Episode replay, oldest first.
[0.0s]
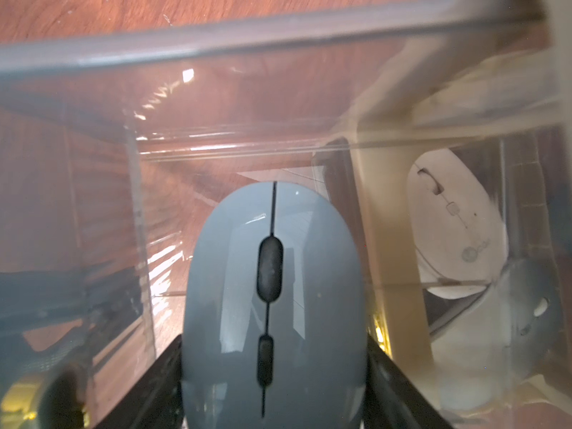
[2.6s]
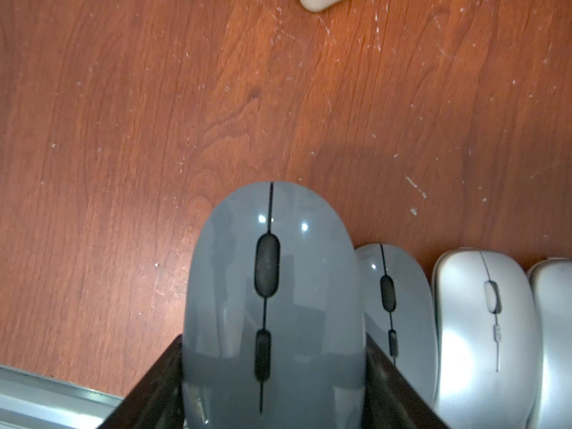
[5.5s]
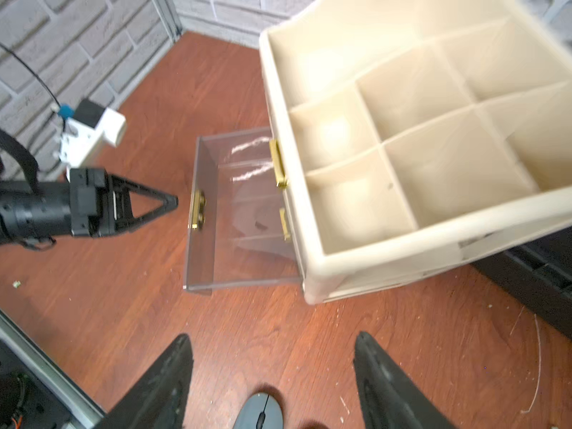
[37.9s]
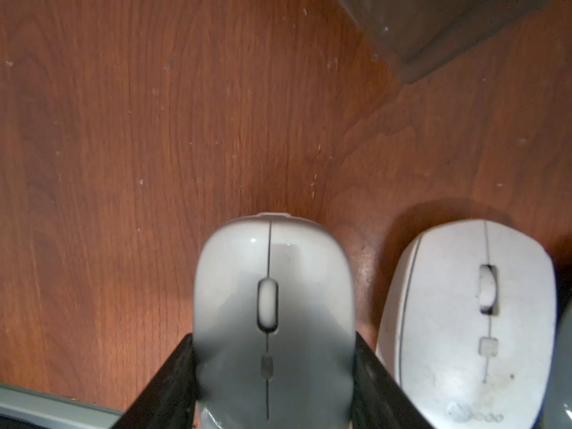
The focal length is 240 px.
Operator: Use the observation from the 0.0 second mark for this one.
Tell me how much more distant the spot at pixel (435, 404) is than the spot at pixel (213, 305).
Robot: 3.2 inches
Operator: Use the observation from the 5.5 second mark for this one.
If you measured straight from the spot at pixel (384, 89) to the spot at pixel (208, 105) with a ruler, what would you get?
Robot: 17.6 inches
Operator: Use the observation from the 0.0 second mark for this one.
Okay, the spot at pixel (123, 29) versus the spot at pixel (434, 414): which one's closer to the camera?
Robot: the spot at pixel (434, 414)
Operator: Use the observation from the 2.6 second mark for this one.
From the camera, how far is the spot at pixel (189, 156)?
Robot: 6.3 inches
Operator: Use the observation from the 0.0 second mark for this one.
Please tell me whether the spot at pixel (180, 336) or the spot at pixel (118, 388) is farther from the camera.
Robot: the spot at pixel (118, 388)
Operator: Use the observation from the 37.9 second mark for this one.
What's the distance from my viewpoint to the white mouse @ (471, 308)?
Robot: 3.8 inches
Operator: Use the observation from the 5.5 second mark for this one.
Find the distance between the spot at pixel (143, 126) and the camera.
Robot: 20.1 inches
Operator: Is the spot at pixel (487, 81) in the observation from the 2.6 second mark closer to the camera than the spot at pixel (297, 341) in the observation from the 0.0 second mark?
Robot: no
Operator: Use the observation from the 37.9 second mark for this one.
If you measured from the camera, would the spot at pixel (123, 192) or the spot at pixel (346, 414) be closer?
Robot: the spot at pixel (346, 414)
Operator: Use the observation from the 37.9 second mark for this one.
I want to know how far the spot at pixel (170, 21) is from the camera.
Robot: 4.2 inches
